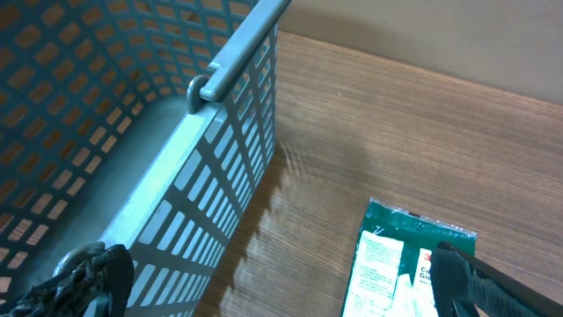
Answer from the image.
Question: Gripper yanks the green packet at [399, 237] sideways, camera view: which way does it go, left or right?
Answer: left

Question: Is a small rightward camera yaw a good way to centre the basket at [137, 87]?
Answer: no

Question: From the camera's view, to which side is the green packet at [399, 237] displaced from the gripper, left or right?
Answer: right

Question: If this photo were printed and then turned round through a half circle, which side would the basket at [137, 87] be on, right or left?
Answer: right

